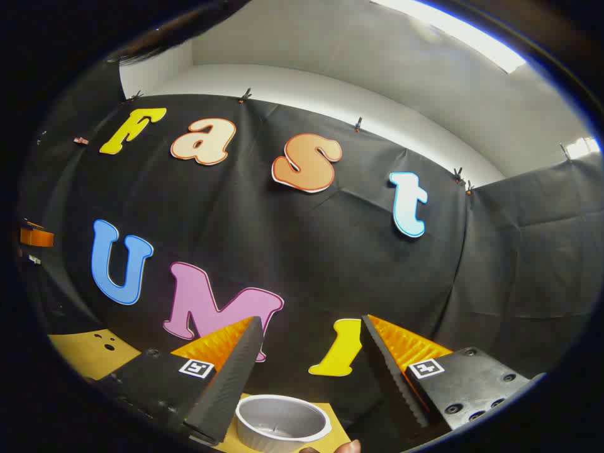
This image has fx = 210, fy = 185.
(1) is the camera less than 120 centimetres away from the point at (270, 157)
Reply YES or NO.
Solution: YES.
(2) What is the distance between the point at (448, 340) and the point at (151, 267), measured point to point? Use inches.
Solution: ~46.6 inches.
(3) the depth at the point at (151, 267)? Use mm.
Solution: ~459 millimetres.
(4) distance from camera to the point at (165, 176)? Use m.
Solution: ~0.506 metres.
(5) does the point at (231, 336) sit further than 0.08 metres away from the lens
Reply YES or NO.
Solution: YES.
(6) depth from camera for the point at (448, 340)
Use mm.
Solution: ~572 millimetres.
